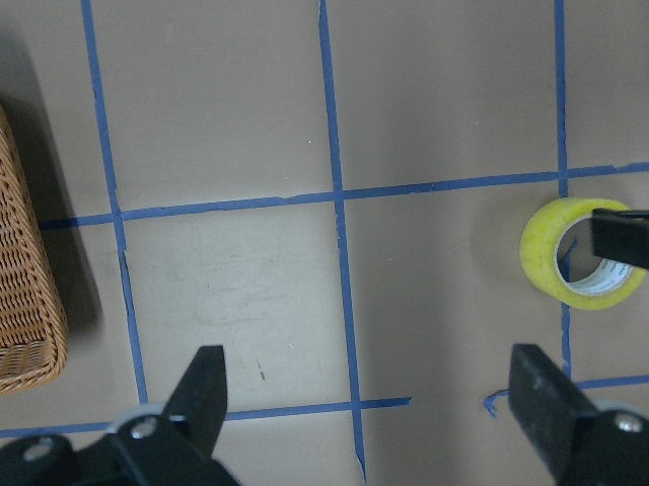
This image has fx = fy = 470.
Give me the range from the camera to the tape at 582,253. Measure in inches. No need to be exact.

20 inches

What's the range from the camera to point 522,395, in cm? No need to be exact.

13 centimeters

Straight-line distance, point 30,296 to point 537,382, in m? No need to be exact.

0.53 meters

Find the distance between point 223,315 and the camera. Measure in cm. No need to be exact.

52 centimeters

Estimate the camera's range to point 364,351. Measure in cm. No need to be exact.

53 centimeters

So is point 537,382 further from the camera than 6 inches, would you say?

no

